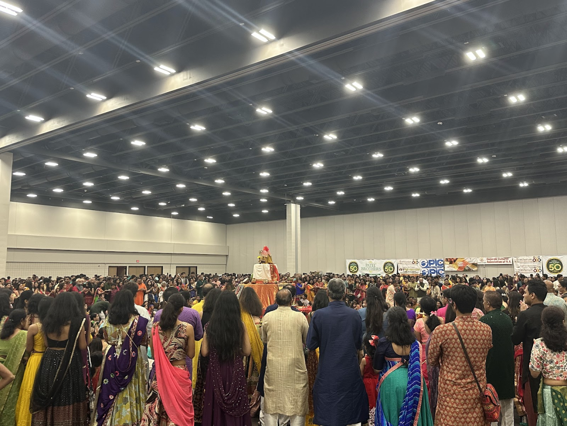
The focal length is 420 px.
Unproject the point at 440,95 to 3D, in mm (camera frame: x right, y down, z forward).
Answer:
(3751, -2792, 9930)

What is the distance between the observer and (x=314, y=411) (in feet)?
11.4

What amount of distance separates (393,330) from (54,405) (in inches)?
112

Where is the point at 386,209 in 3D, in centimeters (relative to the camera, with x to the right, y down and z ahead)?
(647, -19, 2608)

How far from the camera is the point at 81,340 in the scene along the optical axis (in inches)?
139

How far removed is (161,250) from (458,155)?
65.4 feet

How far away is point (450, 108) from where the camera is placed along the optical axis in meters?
10.8

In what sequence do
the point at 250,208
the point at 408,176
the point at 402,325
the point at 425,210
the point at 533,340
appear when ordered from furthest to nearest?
the point at 250,208 → the point at 425,210 → the point at 408,176 → the point at 533,340 → the point at 402,325

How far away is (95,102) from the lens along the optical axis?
1000cm

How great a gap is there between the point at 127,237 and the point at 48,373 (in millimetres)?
24407

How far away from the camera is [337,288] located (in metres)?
3.63

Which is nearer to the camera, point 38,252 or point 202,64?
point 202,64

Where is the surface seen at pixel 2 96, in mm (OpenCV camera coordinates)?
(-6785, -2813, 10047)

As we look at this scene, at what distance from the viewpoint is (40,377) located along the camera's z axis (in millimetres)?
3393

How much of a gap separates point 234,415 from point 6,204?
12.5 m

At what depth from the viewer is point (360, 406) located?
338 cm

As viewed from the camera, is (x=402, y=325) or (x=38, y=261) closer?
(x=402, y=325)

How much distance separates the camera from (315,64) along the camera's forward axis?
8.34m

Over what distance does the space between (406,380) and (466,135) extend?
38.3 feet

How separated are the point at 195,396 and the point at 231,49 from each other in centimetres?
608

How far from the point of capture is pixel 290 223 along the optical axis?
934 inches

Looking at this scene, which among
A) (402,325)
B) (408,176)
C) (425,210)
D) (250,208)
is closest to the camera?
(402,325)
